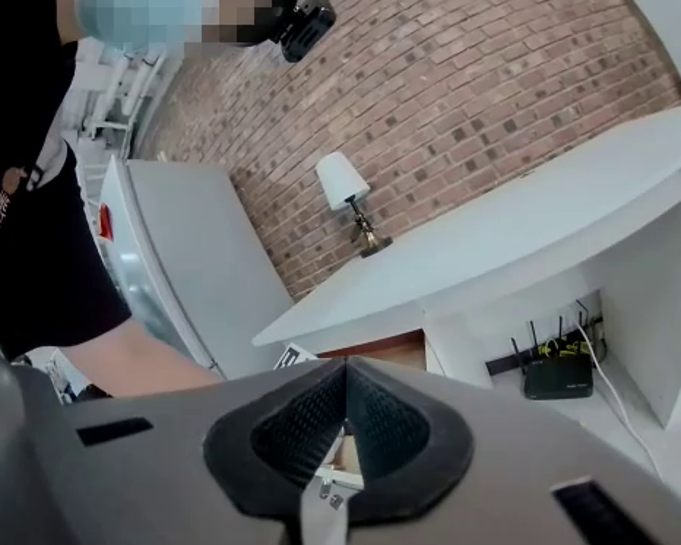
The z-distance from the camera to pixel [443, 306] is 32.8 centimeters.
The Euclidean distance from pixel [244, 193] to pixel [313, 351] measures 98.7 centimeters.
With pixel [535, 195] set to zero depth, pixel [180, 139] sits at 85.4 centimeters.
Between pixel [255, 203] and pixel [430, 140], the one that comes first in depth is pixel [430, 140].
